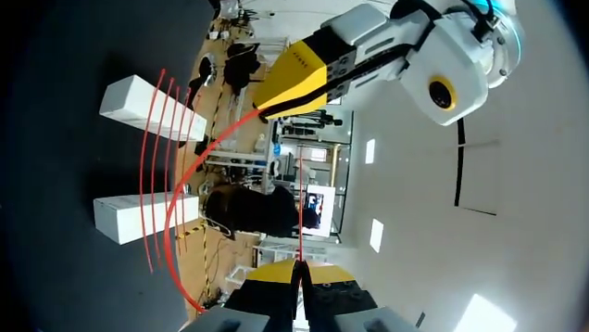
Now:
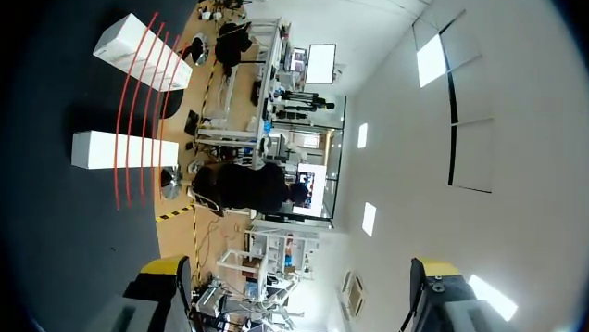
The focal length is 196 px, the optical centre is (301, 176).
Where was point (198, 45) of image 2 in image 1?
[206, 66]
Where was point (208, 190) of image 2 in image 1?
[220, 215]
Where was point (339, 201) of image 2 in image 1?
[347, 216]
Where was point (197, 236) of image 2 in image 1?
[207, 254]
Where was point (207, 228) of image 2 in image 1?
[217, 246]
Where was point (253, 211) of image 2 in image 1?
[263, 234]
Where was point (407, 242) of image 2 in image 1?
[413, 259]
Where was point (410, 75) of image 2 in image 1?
[417, 93]
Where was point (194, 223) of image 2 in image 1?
[204, 242]
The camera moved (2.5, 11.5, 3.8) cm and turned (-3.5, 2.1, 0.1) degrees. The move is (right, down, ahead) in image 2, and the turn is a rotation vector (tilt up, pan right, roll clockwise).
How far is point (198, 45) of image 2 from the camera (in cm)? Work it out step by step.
Match in image 1: (206, 66)
Lens distortion: too large to triangulate
Estimated depth ~ 148.6 cm
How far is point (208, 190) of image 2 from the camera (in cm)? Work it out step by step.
Match in image 1: (220, 215)
Lens distortion: too large to triangulate
Estimated depth ~ 133.3 cm
